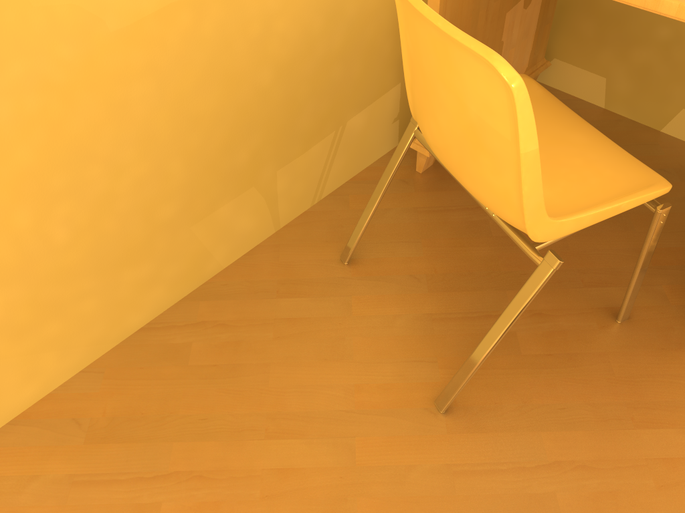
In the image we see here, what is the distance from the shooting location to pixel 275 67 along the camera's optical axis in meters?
1.39

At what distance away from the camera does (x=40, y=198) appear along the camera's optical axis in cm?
113

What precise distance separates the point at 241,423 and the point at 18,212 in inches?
24.9

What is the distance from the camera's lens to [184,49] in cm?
119

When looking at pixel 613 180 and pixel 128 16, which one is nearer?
pixel 128 16

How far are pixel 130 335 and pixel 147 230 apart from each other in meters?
0.31

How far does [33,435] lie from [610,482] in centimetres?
124

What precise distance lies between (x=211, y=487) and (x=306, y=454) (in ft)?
0.68

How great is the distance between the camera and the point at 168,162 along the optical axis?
1.30 m

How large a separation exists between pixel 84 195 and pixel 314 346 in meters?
0.62

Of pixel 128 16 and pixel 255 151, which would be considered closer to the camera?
pixel 128 16

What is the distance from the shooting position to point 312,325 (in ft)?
4.90

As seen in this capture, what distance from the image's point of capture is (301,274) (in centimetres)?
161

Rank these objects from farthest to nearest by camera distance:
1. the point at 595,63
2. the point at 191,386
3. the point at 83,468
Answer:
the point at 595,63 → the point at 191,386 → the point at 83,468

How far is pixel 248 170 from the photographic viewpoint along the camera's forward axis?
150cm

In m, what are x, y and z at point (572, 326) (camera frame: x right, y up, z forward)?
(0.57, -0.17, 1.46)

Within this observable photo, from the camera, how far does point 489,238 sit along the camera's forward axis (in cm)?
167

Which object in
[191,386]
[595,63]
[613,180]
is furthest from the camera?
[595,63]

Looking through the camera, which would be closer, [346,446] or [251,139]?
[346,446]

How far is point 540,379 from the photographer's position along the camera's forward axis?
1364 mm

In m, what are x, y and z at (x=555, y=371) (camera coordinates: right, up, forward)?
(0.49, -0.27, 1.38)

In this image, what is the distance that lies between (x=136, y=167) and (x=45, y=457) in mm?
664

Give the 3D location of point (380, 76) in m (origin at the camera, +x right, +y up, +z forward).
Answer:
(0.11, 0.52, 1.70)
